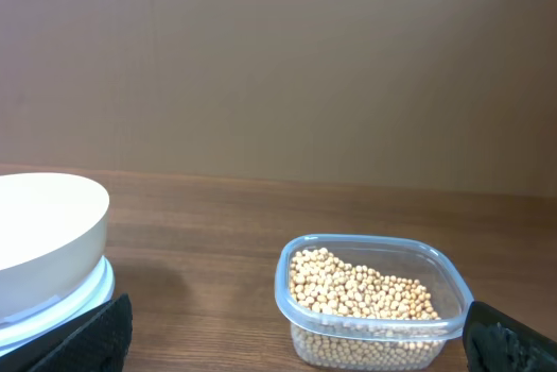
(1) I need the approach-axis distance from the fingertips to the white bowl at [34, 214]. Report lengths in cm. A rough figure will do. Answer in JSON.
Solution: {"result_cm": 23}
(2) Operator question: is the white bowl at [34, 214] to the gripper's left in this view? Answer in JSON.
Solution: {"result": true}
